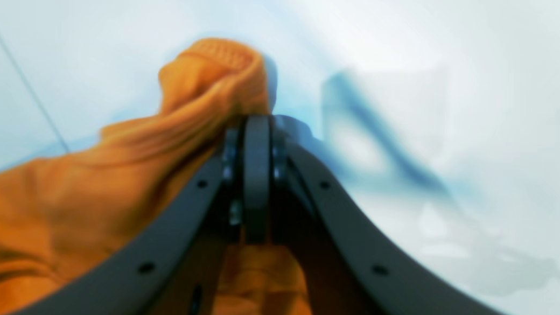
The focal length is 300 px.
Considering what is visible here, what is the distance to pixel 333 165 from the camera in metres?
0.118

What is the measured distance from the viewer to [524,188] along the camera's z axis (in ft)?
0.370

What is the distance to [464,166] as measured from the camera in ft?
0.368

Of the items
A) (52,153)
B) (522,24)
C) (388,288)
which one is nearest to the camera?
(388,288)

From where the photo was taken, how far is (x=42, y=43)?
11.3 centimetres

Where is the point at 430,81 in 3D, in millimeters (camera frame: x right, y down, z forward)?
(51, -26, 103)

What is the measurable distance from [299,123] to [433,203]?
6.1 centimetres

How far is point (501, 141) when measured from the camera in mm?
108

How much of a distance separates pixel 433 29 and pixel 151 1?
9.6cm

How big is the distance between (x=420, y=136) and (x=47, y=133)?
0.514ft

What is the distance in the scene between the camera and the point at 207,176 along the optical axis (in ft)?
0.282

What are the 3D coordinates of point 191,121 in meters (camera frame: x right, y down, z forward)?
(-0.031, -0.013, 0.102)

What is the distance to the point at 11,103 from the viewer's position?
124mm

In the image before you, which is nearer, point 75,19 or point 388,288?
point 388,288

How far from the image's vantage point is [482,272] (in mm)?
127

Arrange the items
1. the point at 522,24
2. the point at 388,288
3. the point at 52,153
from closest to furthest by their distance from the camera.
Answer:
the point at 388,288 → the point at 522,24 → the point at 52,153

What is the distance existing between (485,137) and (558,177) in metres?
0.031

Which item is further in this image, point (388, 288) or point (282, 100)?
point (282, 100)

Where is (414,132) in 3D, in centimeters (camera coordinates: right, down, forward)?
(4.8, -0.9, 11.0)

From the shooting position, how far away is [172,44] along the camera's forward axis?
108mm

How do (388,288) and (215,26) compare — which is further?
(215,26)

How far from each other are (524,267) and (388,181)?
0.068m

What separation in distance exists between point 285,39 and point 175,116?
0.153 ft
